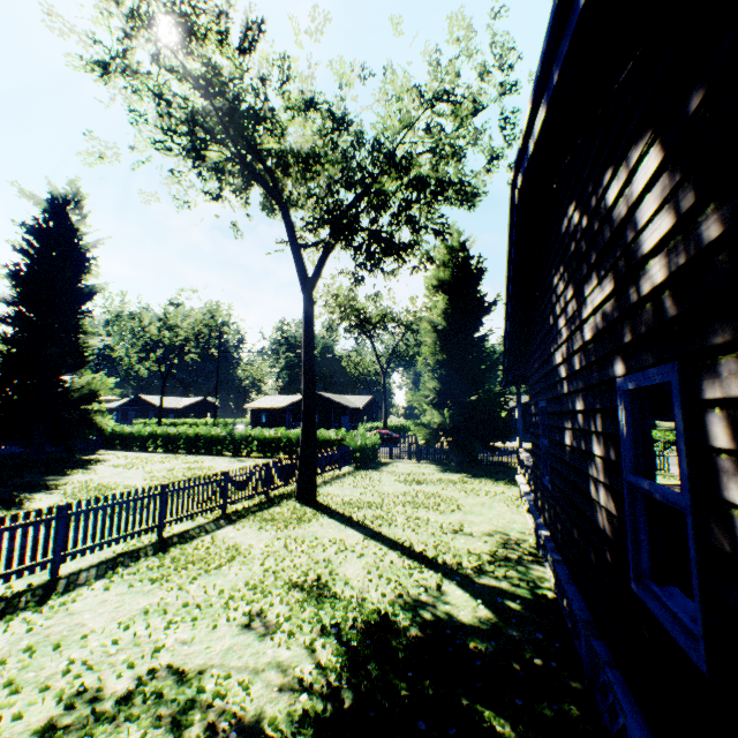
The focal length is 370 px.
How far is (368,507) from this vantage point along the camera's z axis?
42.3 ft

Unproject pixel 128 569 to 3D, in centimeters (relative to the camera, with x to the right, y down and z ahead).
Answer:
(-504, 419, 773)

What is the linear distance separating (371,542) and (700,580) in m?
8.48

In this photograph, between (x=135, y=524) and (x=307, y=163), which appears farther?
(x=307, y=163)

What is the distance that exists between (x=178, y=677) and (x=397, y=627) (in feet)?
9.74

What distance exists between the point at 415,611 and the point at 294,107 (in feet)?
56.1

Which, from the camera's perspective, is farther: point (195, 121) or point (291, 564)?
point (195, 121)

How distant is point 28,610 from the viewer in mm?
6051

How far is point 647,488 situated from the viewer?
248 cm

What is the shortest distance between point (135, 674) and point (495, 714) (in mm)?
4347

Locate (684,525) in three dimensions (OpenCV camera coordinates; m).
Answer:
(6.72, 3.33, 7.86)

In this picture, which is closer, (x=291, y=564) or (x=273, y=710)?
(x=273, y=710)

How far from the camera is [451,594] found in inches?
267

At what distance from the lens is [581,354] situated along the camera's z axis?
412 cm

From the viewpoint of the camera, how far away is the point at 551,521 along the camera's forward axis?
6539mm

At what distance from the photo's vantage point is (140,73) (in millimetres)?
14961

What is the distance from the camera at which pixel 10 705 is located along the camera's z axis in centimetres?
406

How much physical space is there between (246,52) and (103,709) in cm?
1660

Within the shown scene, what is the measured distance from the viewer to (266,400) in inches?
2603

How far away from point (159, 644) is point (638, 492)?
6.30 metres

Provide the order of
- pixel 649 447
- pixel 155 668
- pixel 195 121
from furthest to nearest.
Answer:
pixel 195 121
pixel 155 668
pixel 649 447

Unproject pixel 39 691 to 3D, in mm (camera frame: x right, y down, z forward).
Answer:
(-3823, 3743, 4285)

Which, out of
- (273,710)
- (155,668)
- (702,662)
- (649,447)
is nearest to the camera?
(702,662)
